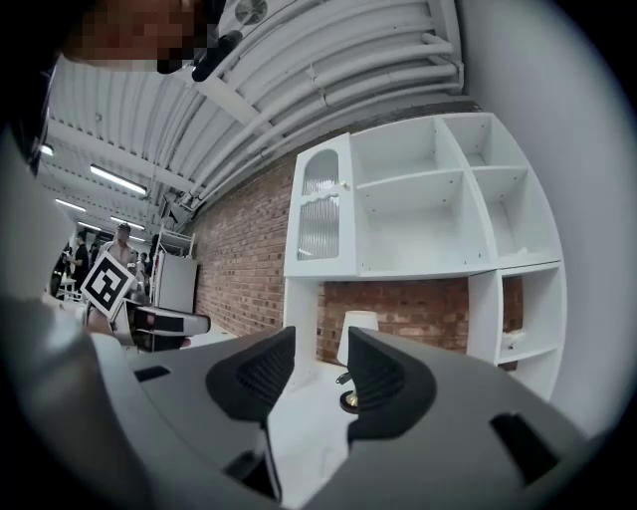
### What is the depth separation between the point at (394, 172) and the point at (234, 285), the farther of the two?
About 631 mm

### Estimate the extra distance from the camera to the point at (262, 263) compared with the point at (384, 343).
About 1092 mm

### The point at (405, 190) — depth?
About 501 mm

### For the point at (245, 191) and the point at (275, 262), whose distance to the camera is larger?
The point at (245, 191)

